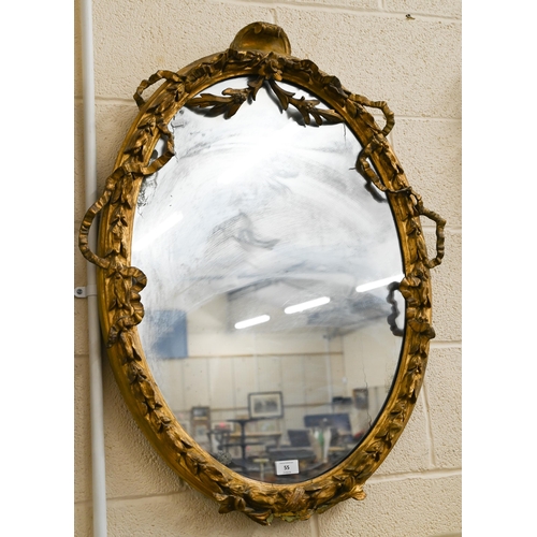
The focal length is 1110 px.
Tell me the width of the mirror glass at (270,287) in the real world. Tell me briefly.
Answer: Best guess: 0.51 meters.
what depth is the mirror glass at (270,287) at
Tell me briefly.
Answer: 2.16 meters from the camera.
Give me a length estimate for the mirror glass at (270,287). Answer in a sentence.
Answer: My estimate is 0.79 meters.
